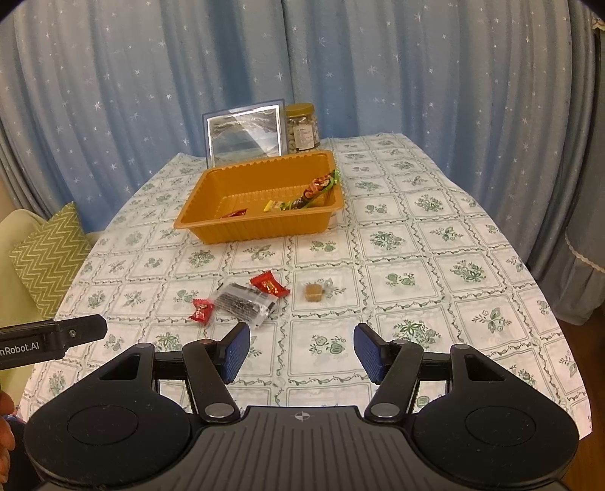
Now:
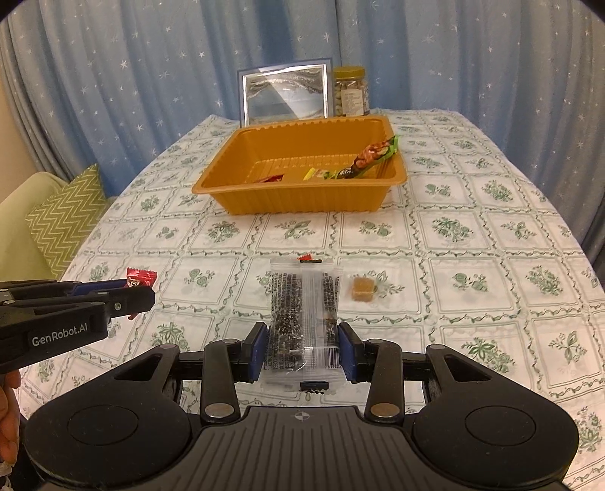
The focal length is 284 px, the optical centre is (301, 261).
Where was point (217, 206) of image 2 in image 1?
[193, 238]
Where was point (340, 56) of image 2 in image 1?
[293, 93]
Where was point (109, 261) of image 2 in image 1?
[104, 290]
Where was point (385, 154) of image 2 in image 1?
[327, 186]
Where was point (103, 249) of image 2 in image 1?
[97, 279]
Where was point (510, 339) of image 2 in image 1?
[435, 318]
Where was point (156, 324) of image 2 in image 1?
[155, 335]
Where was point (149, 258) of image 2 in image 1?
[141, 284]
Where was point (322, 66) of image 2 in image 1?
[276, 107]
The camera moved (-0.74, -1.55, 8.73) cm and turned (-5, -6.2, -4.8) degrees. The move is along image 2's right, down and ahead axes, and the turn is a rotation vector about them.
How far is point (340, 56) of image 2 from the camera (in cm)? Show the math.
In image 1: (293, 93)
Lens distortion: too large to triangulate
Estimated depth ≈ 61.9 cm
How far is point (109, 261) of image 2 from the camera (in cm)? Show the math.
In image 1: (104, 290)
Lens distortion: too large to triangulate
Estimated depth ≈ 37.7 cm
